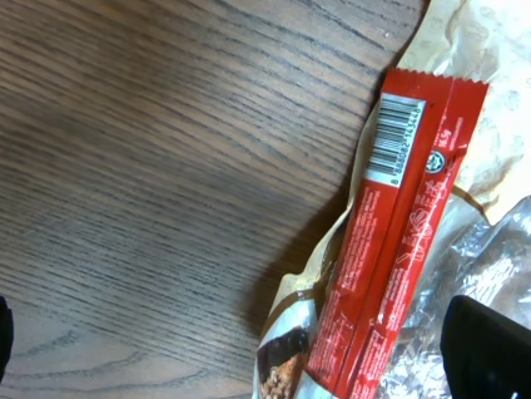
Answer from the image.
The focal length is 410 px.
* **the barcode width (real) (mm):** 13
* **longest extent of the barcode (mm):** 32
* **lens-to-barcode distance (mm):** 148
